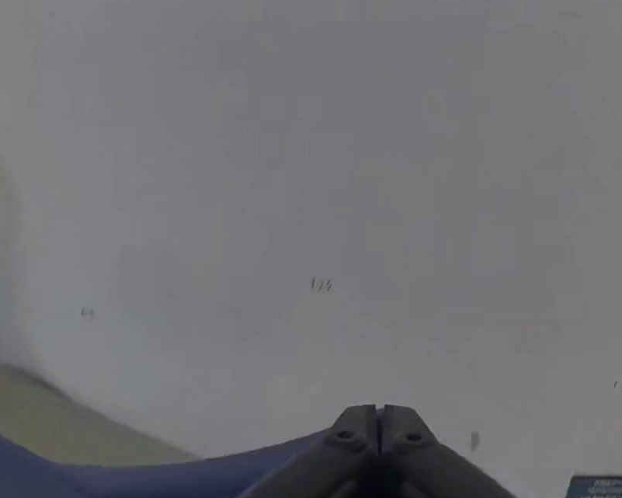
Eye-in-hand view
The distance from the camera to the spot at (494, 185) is 71.2 cm.
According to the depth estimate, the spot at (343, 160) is 80.2 cm from the camera.
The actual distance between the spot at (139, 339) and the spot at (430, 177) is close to 76.9 cm.
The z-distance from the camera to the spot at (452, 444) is 78.9 cm.
